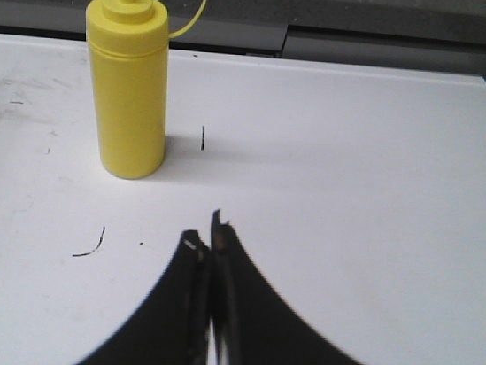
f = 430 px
How far must I translate sideways so my jaws align with the bottle @ (126, 19)?
A) 6 cm left
B) 6 cm right
A) 6 cm left

In this wrist-cam shot, should you move up or down to point straight at the bottle @ (126, 19)?
A) down
B) up
B) up

From the tips of the fingers, how far forward along the approach axis is the bottle @ (126, 19)?
A) 22 cm
B) 36 cm
C) 56 cm
A) 22 cm

